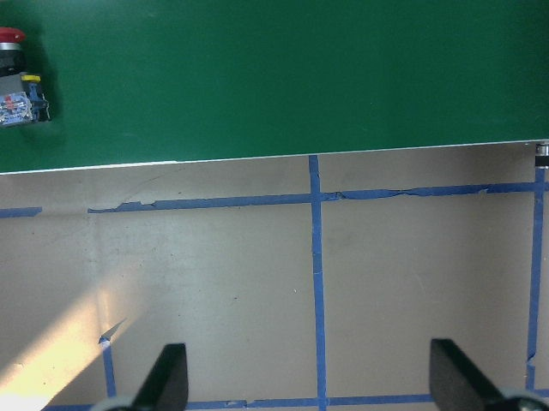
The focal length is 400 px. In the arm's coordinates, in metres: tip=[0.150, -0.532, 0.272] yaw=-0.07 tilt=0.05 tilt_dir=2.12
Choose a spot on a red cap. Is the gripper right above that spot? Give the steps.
Red cap: pixel (10, 34)
Where the gripper would land: (294, 239)
Error right in the image ≈ -0.231 m
Error up in the image ≈ 0.192 m
Image right, in the arm's axes = (cos(yaw), sin(yaw)) = (cos(-0.07), sin(-0.07)) = (0.998, -0.070)
Image up, in the arm's axes = (-sin(yaw), cos(yaw)) = (0.070, 0.998)
Move = error right × image right + error up × image up = -0.231 × (0.998, -0.070) + 0.192 × (0.070, 0.998) = (-0.217, 0.208) m
Goal = tip + move = (0.150, -0.532) + (-0.217, 0.208) = (-0.067, -0.324) m
Length of the move = √((-0.217)² + 0.208²) = 0.301 m
Lined up (within 0.02 m)? 0.301 ≥ 0.02, so no
